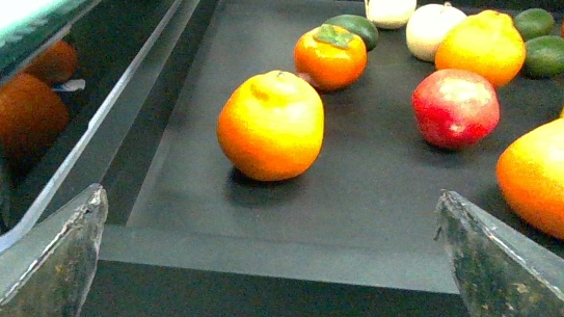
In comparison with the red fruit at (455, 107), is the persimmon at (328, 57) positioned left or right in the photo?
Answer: left
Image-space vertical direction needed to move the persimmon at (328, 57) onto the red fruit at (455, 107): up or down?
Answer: down
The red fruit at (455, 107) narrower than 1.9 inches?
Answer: No.
